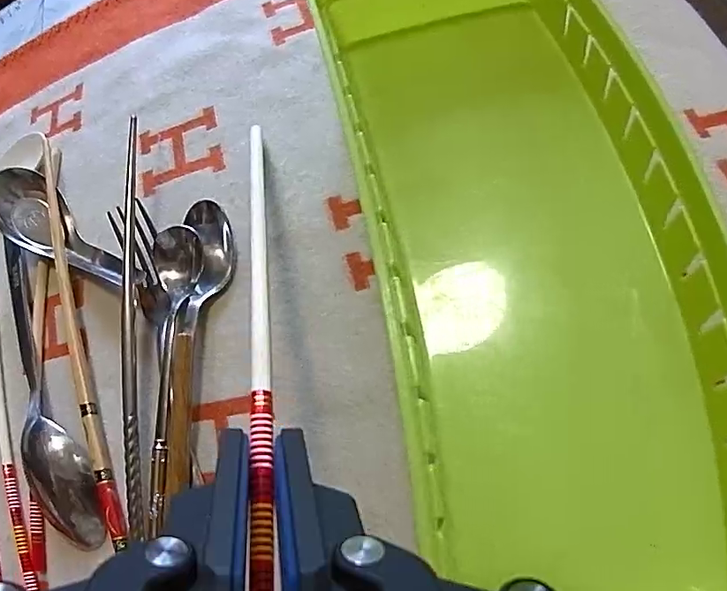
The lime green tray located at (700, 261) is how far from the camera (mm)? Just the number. 161
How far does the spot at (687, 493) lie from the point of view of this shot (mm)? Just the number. 159
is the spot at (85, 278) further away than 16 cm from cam Yes
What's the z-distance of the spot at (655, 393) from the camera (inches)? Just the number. 6.8
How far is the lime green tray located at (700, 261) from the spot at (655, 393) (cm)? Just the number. 4.8
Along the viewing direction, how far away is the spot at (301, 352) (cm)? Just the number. 20.9
